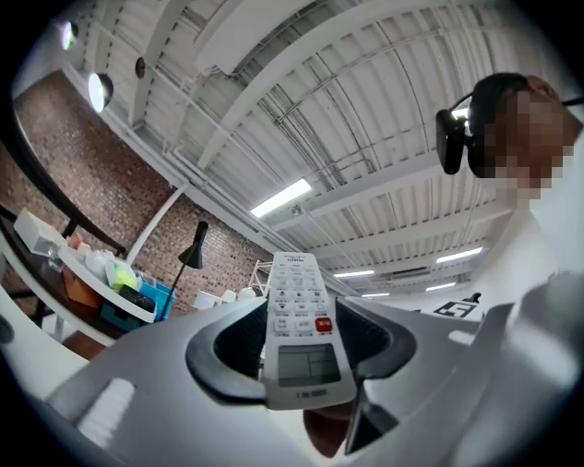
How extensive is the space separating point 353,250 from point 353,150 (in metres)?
2.360

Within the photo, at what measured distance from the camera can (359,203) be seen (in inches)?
93.87

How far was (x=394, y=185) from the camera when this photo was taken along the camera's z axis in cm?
163.2

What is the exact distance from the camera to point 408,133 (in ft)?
4.024

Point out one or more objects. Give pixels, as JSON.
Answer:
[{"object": "remote control", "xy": [302, 329]}]

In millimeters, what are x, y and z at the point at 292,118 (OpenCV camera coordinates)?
(-11, -1481, 1499)

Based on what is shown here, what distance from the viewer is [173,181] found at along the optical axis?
2060mm

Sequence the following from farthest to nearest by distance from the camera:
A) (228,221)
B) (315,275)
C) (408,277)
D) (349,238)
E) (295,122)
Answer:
1. (408,277)
2. (349,238)
3. (228,221)
4. (295,122)
5. (315,275)

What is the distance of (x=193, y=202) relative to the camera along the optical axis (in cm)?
235.4

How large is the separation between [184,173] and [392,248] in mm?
5130

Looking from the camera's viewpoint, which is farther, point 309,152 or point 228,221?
point 228,221

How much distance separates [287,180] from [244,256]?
1798 millimetres

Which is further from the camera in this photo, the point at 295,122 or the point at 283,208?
the point at 283,208

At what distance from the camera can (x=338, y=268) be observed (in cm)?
493.1

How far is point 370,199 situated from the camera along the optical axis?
2.261 meters

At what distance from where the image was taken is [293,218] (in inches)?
103.35

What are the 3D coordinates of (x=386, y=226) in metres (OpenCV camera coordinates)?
(2.038, -0.144, 2.686)

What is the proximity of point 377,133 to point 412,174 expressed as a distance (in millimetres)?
722
